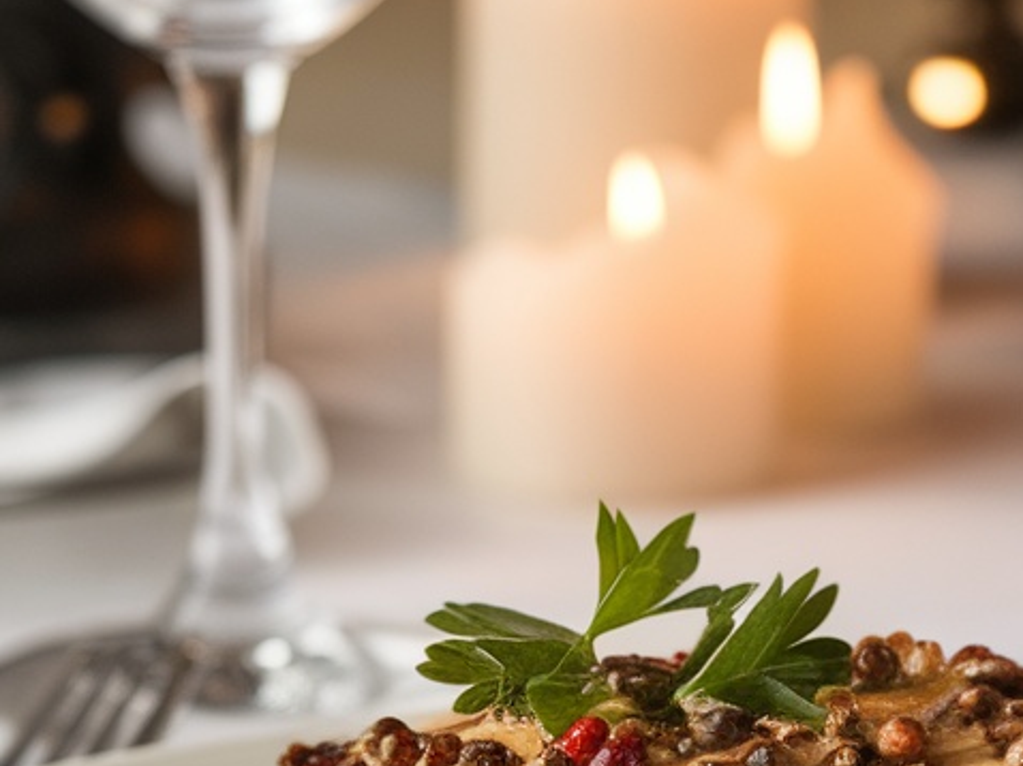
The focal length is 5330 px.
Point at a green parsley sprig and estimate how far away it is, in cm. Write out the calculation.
Position in the image: (636, 591)
Edge pixels: (429, 651), (837, 640)
Size in the image = √((837 − 429)² + (651 − 640)²) = 408 px
Physical size ≈ 4.3 cm
Distance from the camera = focal length × physical size / size in the image = 5330 × 4.3 / 408 = 56.2 cm
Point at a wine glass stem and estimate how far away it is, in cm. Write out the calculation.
Position in the image: (234, 354)
Edge pixels: (234, 67), (234, 640)
Size in the image = 640 − 67 = 573 px
Physical size ≈ 7.9 cm
Distance from the camera = focal length × physical size / size in the image = 5330 × 7.9 / 573 = 73.5 cm
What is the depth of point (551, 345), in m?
0.818
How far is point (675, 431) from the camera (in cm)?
82.2
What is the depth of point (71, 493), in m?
0.807
